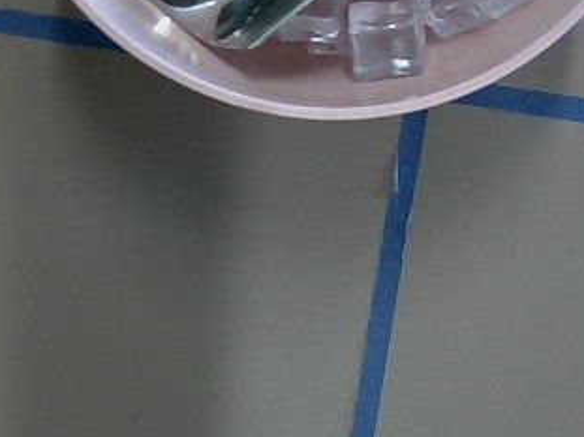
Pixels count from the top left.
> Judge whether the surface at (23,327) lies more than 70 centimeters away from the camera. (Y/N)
N.
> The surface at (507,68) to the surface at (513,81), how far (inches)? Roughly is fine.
4 inches.
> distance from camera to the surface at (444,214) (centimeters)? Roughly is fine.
35 centimeters.
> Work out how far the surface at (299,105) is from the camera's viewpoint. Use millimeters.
256 millimeters.
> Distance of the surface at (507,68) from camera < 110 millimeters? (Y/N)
N.
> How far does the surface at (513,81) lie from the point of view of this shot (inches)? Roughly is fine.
14 inches.
